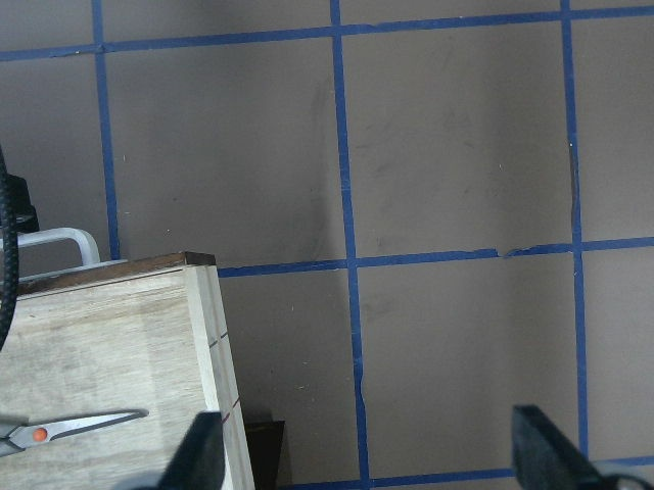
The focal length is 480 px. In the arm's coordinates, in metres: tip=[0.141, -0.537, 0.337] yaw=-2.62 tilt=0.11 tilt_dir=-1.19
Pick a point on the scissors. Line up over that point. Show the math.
Scissors: pixel (16, 436)
Spot straight below the gripper: (339, 306)
Offset right in the image ≈ -0.254 m
Offset up in the image ≈ -0.082 m
Image right, in the arm's axes = (cos(yaw), sin(yaw)) = (cos(-2.62), sin(-2.62)) = (-0.867, -0.498)
Image up, in the arm's axes = (-sin(yaw), cos(yaw)) = (0.498, -0.867)
Move = offset right · image right + offset up · image up = -0.254 · (-0.867, -0.498) + (-0.082) · (0.498, -0.867) = (0.179, 0.198) m
New position = tip + move = (0.141, -0.537) + (0.179, 0.198) = (0.320, -0.339) m
Length of the move = √(0.179² + 0.198²) = 0.267 m
Lined up before the move (within 0.02 m)? 0.267 ≥ 0.02, so no
